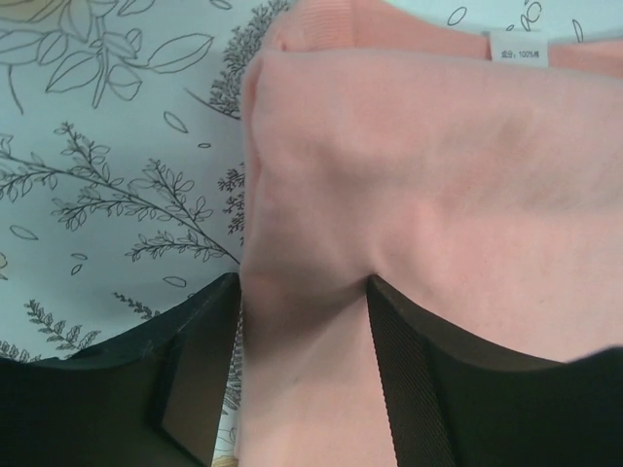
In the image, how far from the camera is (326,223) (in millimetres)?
128

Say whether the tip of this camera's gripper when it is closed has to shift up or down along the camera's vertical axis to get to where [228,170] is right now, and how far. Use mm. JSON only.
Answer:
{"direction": "up", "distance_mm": 41}

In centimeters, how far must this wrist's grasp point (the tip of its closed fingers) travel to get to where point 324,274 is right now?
1.6

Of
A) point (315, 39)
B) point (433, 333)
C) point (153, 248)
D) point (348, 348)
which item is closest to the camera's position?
point (433, 333)

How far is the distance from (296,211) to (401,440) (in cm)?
7.1

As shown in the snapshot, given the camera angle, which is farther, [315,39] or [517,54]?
[517,54]

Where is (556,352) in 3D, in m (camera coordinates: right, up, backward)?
(0.121, -0.055, -0.181)

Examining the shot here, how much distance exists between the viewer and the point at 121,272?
139 millimetres

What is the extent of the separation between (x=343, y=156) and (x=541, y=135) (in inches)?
2.74

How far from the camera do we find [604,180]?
141mm

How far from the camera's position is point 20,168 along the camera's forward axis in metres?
0.116

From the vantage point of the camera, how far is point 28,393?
1.67 inches

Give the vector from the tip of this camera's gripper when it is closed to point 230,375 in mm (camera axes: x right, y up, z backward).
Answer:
(-32, -45, -23)

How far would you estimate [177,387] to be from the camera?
0.081 metres

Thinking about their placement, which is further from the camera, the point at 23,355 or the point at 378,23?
the point at 23,355

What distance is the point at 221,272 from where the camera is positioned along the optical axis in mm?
149

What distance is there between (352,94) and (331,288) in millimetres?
67

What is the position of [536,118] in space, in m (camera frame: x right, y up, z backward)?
(0.077, 0.039, -0.125)

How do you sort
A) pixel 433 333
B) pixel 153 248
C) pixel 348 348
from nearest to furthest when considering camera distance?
pixel 433 333
pixel 153 248
pixel 348 348

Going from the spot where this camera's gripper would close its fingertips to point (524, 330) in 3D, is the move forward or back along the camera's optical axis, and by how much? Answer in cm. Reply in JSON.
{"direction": "forward", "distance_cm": 2.1}

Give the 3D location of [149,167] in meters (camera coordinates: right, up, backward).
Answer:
(-0.051, 0.023, -0.125)

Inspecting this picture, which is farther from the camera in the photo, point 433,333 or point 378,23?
point 378,23

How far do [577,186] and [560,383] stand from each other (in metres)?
0.128

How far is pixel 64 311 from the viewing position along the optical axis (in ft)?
0.460

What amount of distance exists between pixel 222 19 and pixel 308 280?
8.8 centimetres

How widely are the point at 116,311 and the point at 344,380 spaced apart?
99mm

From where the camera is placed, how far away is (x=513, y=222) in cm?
14.8
